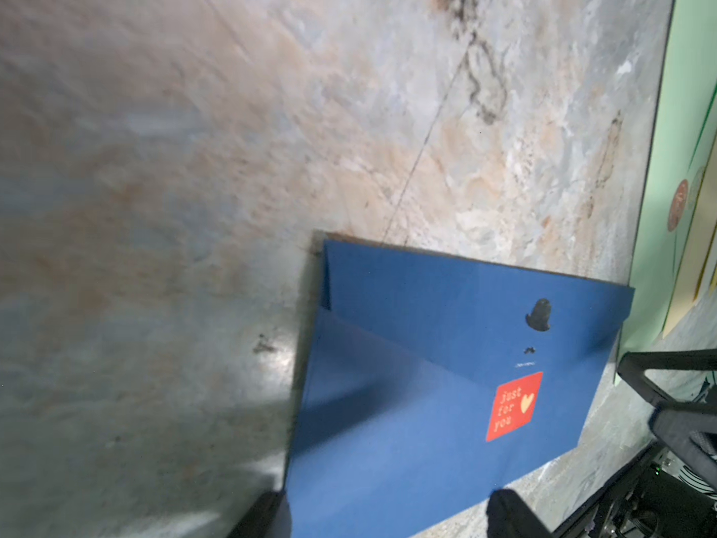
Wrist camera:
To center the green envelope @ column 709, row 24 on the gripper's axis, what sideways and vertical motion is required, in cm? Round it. Move 16 cm to the right and 13 cm up.
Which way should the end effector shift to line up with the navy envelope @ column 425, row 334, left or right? My answer: right.
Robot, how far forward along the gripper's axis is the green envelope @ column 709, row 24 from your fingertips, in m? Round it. The green envelope @ column 709, row 24: 0.15 m.
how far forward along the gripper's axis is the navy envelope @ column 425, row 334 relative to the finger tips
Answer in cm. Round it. Looks like 4 cm.
